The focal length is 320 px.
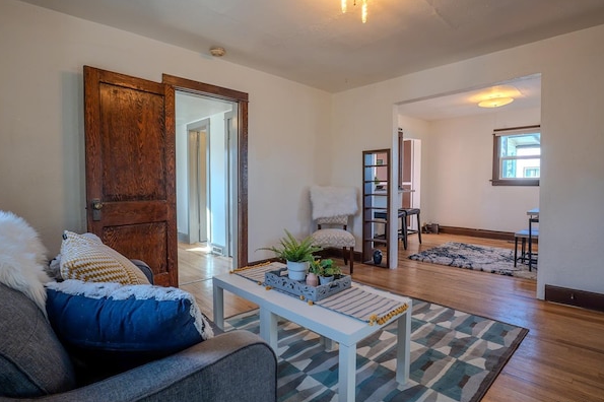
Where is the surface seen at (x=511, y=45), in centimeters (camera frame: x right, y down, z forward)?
(197, -147, 301)

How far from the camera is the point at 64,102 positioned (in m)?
2.50

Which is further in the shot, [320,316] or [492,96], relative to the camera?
[492,96]

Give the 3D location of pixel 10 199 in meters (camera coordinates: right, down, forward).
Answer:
(-2.14, -0.01, 2.28)

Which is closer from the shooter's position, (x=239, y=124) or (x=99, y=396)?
(x=99, y=396)

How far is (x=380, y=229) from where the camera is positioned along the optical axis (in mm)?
4410

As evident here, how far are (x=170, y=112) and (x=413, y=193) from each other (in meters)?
5.37

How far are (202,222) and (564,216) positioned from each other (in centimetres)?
505

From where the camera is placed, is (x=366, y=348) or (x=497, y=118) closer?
(x=366, y=348)

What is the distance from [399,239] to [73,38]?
5335mm

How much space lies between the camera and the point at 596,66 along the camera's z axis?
2.69 meters

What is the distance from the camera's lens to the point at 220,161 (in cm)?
474

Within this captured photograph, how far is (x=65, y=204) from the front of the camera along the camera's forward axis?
2.52m

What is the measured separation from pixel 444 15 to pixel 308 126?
2.20 meters

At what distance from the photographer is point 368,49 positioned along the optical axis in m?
3.08

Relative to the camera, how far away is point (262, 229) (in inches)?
154

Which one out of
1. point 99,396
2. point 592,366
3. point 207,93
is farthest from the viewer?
point 207,93

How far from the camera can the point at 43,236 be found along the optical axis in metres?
2.41

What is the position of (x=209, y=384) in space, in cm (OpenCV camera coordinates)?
(-23, 46, 79)

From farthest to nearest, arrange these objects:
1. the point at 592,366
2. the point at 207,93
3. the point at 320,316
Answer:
1. the point at 207,93
2. the point at 592,366
3. the point at 320,316

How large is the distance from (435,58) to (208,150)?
3481 millimetres

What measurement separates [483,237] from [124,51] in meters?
6.57

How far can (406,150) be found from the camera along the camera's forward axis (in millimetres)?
6753
